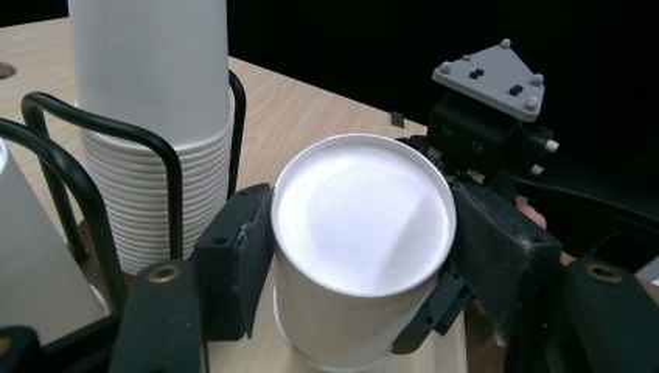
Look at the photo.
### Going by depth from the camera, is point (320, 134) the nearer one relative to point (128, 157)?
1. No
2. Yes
1

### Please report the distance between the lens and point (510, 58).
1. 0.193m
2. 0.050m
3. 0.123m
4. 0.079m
1

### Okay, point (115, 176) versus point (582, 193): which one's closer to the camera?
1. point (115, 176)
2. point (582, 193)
1

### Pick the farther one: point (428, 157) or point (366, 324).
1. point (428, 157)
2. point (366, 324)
1

